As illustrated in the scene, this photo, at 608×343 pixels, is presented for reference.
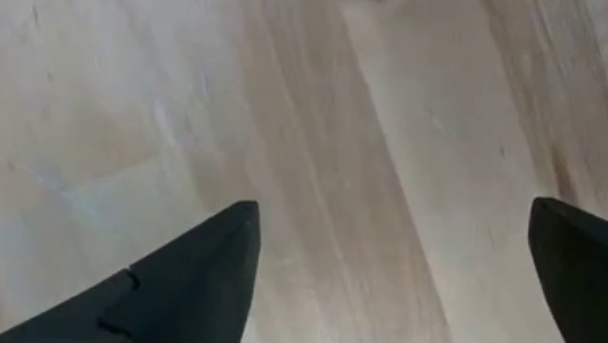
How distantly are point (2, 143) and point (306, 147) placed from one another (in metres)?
0.064

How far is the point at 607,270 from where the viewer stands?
83 millimetres

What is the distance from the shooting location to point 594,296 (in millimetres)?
87

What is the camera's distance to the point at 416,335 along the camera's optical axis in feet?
0.431

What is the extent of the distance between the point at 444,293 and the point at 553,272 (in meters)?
0.032

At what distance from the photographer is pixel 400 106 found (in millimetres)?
122

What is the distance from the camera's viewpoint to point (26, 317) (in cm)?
12.4

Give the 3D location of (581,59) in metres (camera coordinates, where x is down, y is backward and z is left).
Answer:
(-0.028, -0.123, -0.069)

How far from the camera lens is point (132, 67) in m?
0.117

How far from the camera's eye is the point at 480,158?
0.411ft

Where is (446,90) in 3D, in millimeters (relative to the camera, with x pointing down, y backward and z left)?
(-19, -122, -34)

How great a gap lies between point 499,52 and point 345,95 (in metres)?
0.039

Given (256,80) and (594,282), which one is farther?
(256,80)

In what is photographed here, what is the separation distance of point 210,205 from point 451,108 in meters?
0.060

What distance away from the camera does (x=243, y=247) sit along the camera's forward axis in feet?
0.313

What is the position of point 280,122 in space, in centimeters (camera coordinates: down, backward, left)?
(-1.1, -12.1, 0.5)

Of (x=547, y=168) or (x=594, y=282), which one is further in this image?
(x=547, y=168)

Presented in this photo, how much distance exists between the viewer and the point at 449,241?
0.420ft

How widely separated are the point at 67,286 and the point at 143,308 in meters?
0.066

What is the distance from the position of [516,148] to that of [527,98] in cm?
1.3

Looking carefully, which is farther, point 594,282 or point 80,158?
point 80,158
